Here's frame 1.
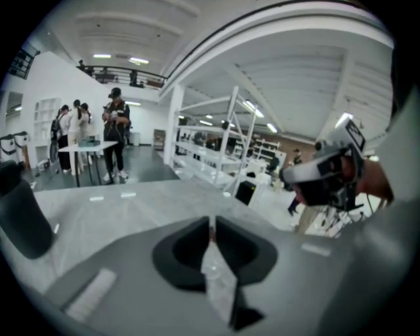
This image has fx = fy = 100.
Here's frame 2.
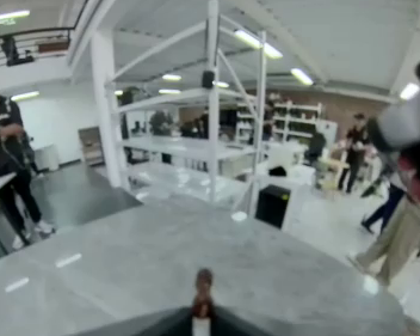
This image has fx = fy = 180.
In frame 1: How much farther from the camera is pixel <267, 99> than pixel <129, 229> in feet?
7.1
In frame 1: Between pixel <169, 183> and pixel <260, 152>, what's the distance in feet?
20.1
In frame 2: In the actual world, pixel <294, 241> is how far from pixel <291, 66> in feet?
17.5
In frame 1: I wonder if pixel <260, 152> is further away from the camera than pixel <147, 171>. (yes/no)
Yes
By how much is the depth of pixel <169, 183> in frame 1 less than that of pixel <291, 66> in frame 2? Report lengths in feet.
12.9
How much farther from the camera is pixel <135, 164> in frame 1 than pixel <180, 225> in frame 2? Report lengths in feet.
6.7
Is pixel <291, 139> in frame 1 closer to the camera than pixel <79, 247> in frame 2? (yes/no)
No
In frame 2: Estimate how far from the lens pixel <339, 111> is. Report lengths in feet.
16.0
